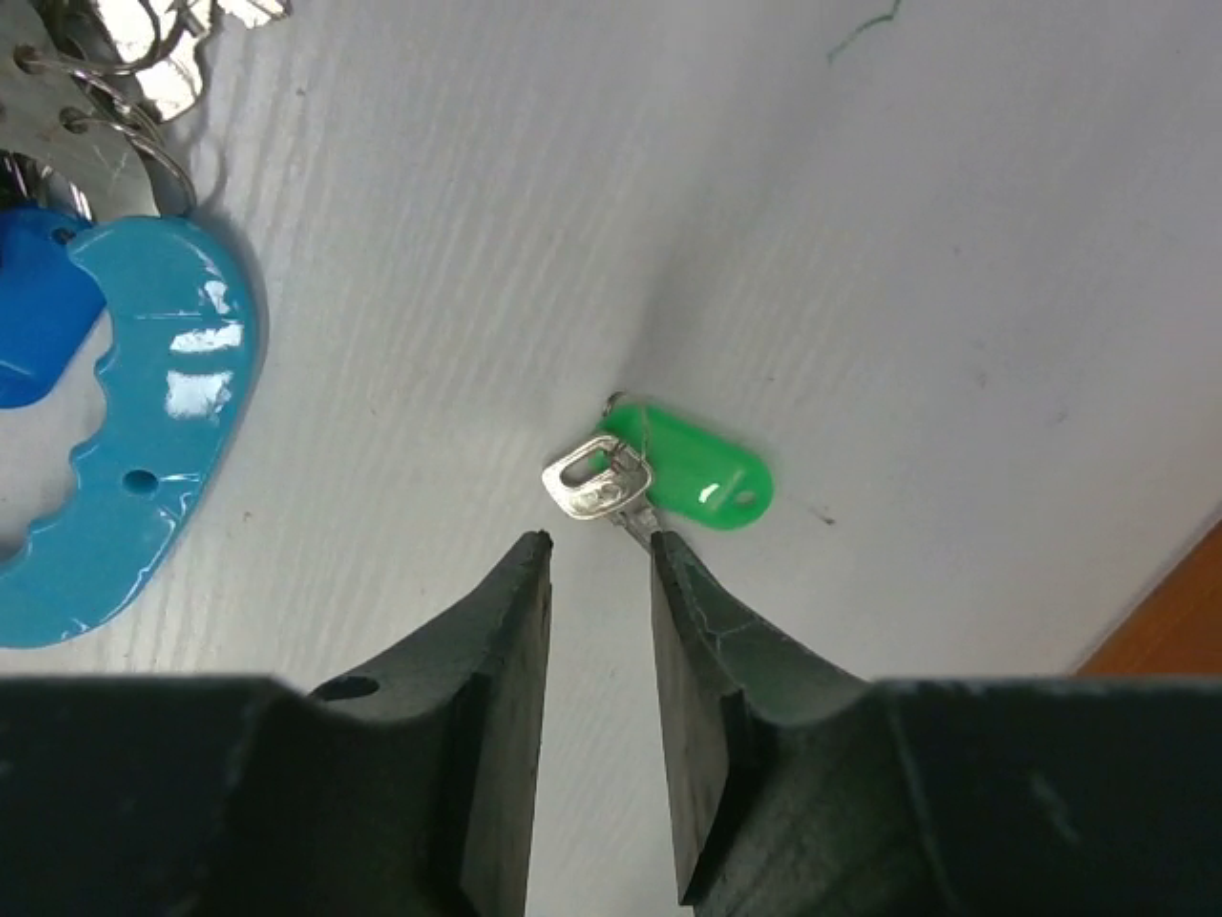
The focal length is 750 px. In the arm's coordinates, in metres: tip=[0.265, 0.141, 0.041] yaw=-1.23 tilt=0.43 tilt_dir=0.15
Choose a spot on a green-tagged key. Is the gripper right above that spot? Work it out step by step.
Green-tagged key: pixel (715, 482)
Where the gripper would land: (590, 470)
Offset right in the picture ≈ 0.030 m
Offset up in the picture ≈ -0.003 m
Picture right, in the arm's axes = (cos(yaw), sin(yaw)) = (cos(-1.23), sin(-1.23)) = (0.334, -0.942)
Picture up, in the arm's axes = (-sin(yaw), cos(yaw)) = (0.942, 0.334)
Move = offset right × picture right + offset up × picture up = 0.030 × (0.334, -0.942) + (-0.003) × (0.942, 0.334) = (0.007, -0.029) m
Goal = tip + move = (0.265, 0.141) + (0.007, -0.029) = (0.272, 0.112) m
Distance to move = √(0.007² + (-0.029)²) = 0.030 m
Lined up (within 0.02 m)? 0.030 ≥ 0.02, so no
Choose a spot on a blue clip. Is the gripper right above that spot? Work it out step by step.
Blue clip: pixel (176, 373)
Where the gripper would land: (590, 470)
Offset right in the picture ≈ -0.085 m
Offset up in the picture ≈ 0.029 m
Picture right, in the arm's axes = (cos(yaw), sin(yaw)) = (cos(-1.23), sin(-1.23)) = (0.334, -0.942)
Picture up, in the arm's axes = (-sin(yaw), cos(yaw)) = (0.942, 0.334)
Move = offset right × picture right + offset up × picture up = -0.085 × (0.334, -0.942) + 0.029 × (0.942, 0.334) = (-0.001, 0.090) m
Goal = tip + move = (0.265, 0.141) + (-0.001, 0.090) = (0.264, 0.231) m
Distance to move = √((-0.001)² + 0.090²) = 0.090 m
Lined up (within 0.02 m)? 0.090 ≥ 0.02, so no
